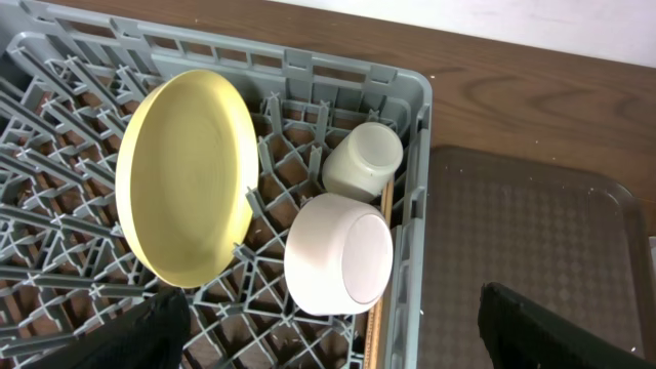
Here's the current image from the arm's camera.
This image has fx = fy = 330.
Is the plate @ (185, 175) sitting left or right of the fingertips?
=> left
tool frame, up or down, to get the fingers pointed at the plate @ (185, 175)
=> down
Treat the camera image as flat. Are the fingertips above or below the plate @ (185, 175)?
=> below
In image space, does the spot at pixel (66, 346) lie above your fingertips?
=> no
